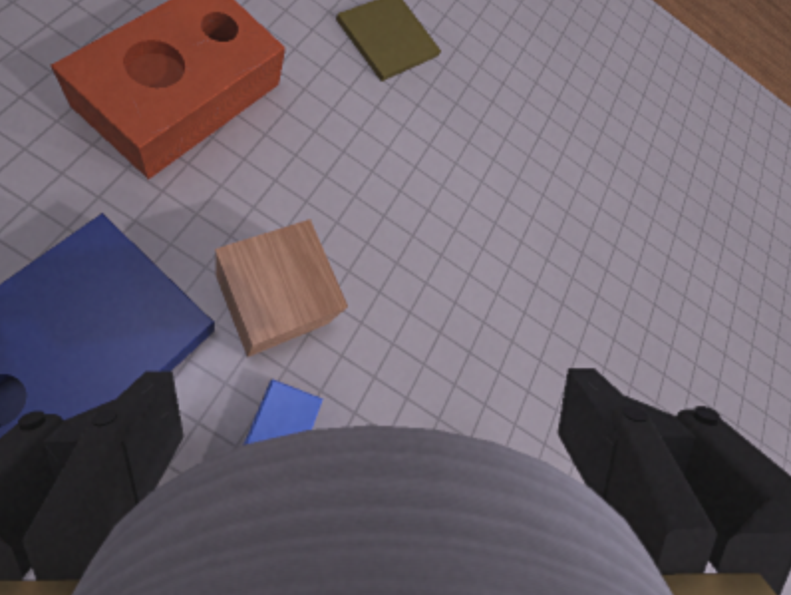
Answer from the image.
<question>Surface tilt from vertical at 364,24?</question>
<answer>90 deg.</answer>
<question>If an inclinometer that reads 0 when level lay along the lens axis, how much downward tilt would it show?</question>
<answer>66 deg.</answer>
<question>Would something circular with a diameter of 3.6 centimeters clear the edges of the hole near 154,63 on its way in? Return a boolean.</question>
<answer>False</answer>
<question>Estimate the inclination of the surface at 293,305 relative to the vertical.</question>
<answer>90 deg.</answer>
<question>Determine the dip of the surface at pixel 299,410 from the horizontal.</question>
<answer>0 deg.</answer>
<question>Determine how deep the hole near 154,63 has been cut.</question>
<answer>0.9 centimeters.</answer>
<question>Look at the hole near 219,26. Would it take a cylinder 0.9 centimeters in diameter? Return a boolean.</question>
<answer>True</answer>
